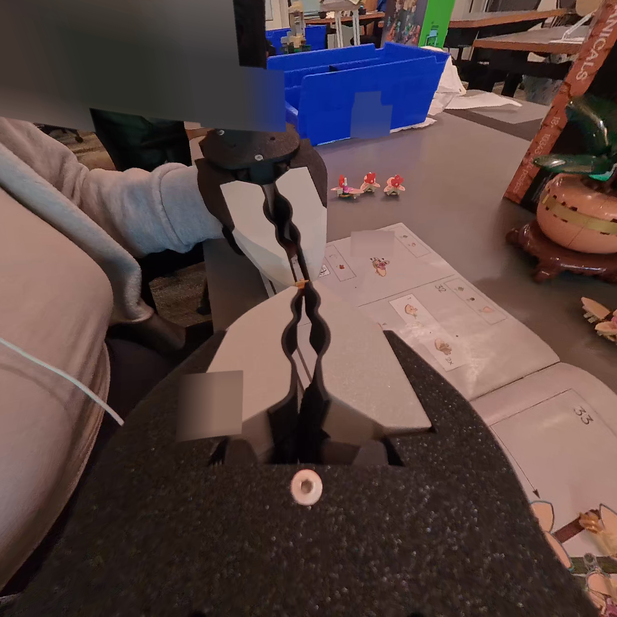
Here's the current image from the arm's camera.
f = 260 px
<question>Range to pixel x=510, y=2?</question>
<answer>211.7 centimeters</answer>
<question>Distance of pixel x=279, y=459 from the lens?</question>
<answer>15.4 centimeters</answer>
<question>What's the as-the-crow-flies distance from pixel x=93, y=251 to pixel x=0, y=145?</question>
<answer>9.5 centimeters</answer>
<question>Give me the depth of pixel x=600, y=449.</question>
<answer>14.4 centimeters</answer>
